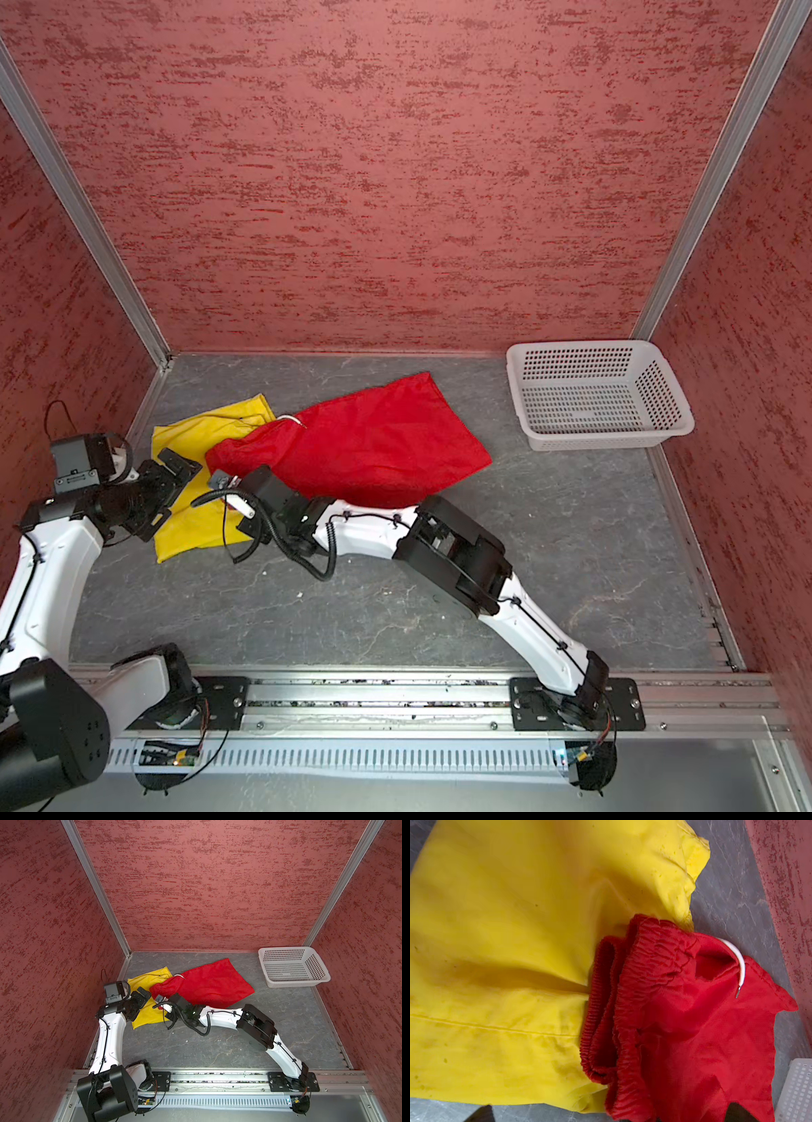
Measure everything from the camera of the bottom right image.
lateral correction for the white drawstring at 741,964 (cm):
16.1 to the right
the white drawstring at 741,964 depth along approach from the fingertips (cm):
19.4
